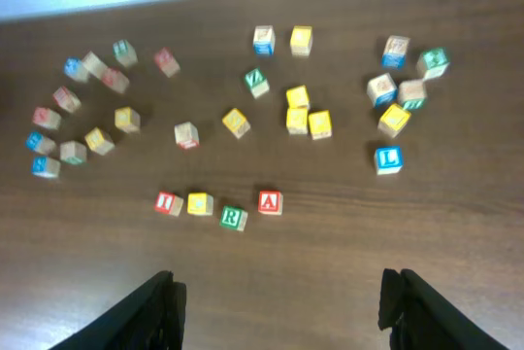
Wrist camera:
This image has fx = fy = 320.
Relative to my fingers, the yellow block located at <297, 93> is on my right.
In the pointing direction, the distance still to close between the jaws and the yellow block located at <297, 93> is 437mm.
